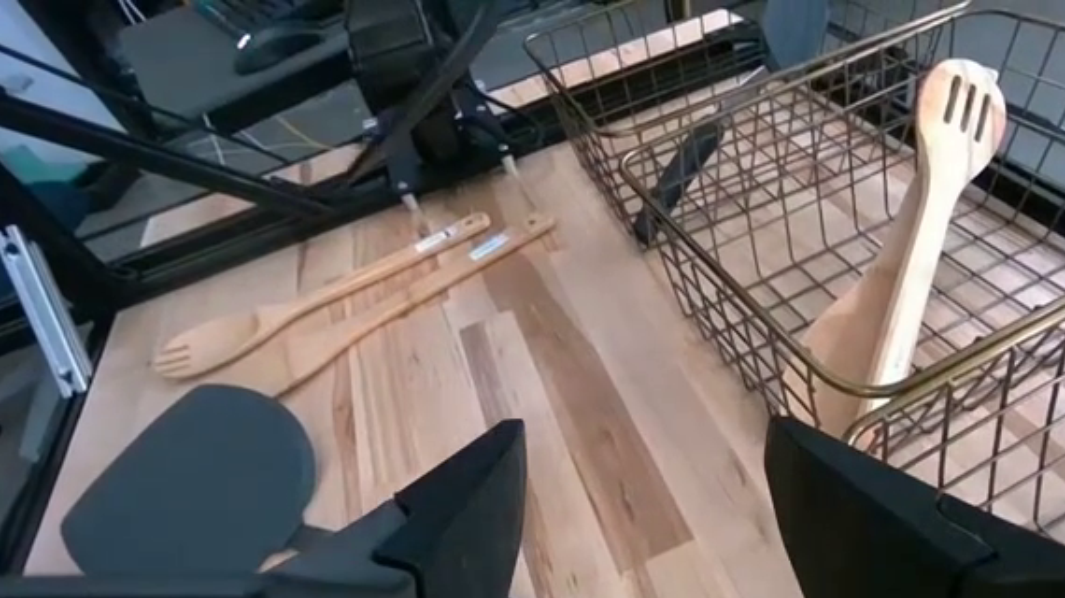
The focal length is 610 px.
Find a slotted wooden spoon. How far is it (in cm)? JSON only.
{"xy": [206, 346], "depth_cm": 50.6}
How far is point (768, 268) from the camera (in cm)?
44.3
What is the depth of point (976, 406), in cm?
32.7
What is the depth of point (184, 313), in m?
0.557
